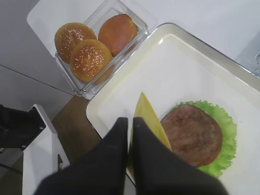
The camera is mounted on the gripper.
How far off is the brown patty @ (191,133) from whoever took this picture? Roughly is fine. 295mm.
How far does point (167,120) lie from the point of view of this shot? Roughly is fine. 312mm.
Which one is deeper in the image, point (78,145) or point (101,98)? Point (78,145).
What's the z-distance of point (115,107) from the camera? Roughly is fine. 408mm.
